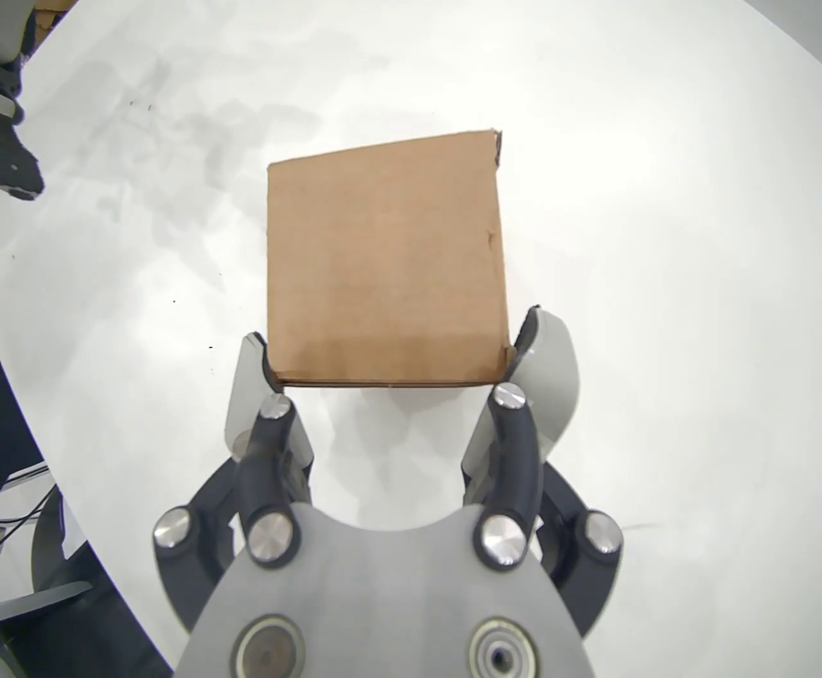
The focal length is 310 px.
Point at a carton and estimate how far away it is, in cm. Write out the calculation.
Position in the image: (385, 251)
Edges: (378, 145), (392, 387)
Size in pixels = sqrt((392 - 378)^2 + (387 - 145)^2) = 242 px
Real size: about 8.0 cm
Depth = focal length * real size / size in pixels = 310 * 8.0 / 242 = 10.2 cm
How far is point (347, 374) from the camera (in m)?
0.099
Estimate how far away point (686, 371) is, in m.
0.150
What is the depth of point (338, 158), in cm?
10.4
